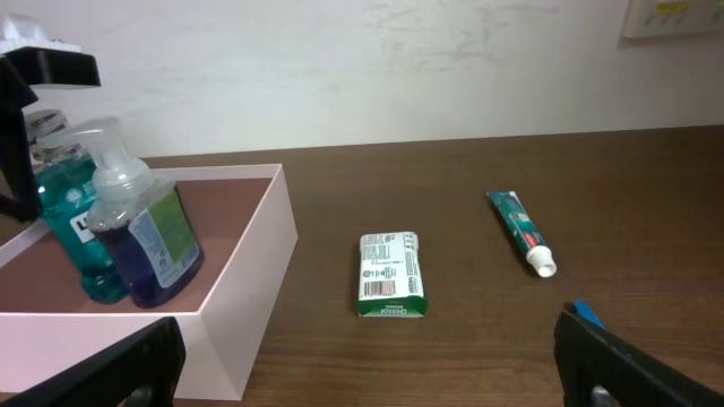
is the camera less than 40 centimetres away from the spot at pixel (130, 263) yes
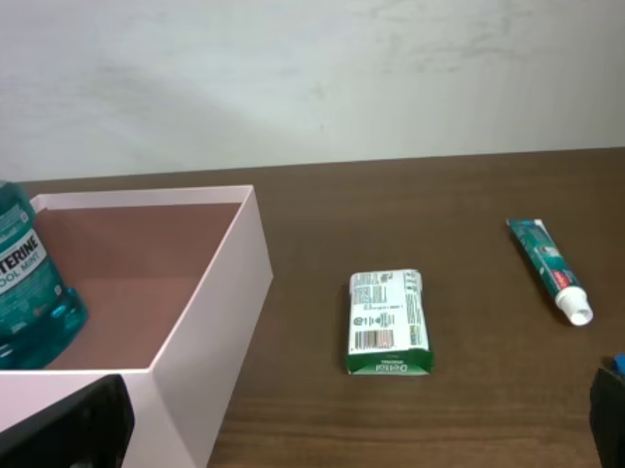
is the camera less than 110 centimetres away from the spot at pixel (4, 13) yes
